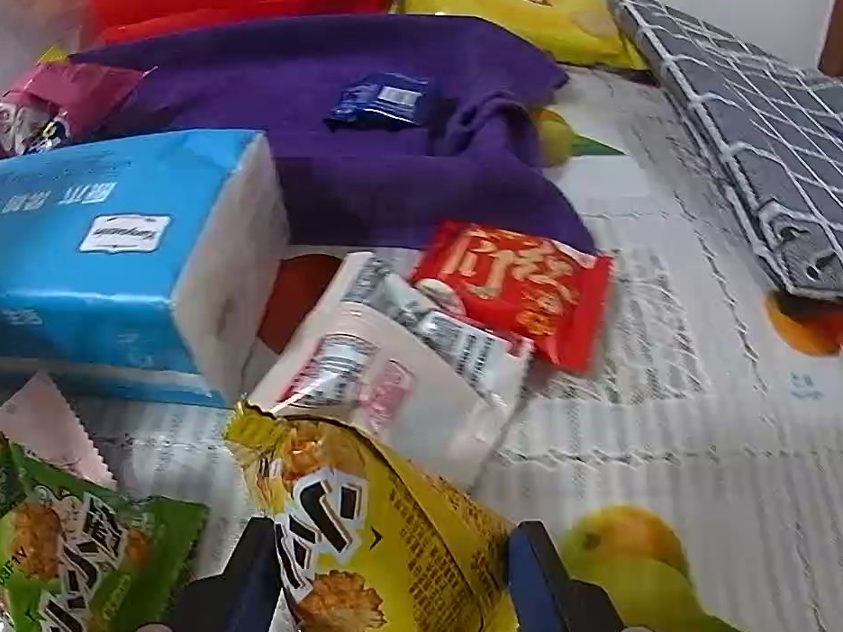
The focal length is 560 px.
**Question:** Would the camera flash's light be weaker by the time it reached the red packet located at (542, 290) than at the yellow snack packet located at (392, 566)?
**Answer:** yes

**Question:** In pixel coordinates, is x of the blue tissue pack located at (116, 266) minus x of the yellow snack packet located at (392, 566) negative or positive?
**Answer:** negative

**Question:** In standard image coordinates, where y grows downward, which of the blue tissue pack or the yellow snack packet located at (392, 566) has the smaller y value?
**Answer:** the blue tissue pack

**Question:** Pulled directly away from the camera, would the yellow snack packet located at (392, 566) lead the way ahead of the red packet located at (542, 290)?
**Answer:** no

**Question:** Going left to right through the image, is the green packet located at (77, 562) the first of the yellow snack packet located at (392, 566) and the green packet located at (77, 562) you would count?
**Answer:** yes

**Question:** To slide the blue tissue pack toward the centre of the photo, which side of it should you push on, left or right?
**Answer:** left

